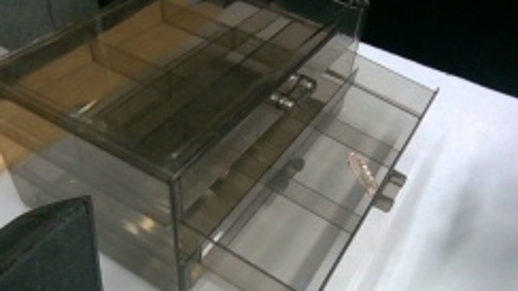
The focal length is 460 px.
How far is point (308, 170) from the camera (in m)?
0.369
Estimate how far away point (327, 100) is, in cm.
35.2
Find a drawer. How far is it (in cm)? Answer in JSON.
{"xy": [253, 130], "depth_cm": 26.9}
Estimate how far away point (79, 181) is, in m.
0.249
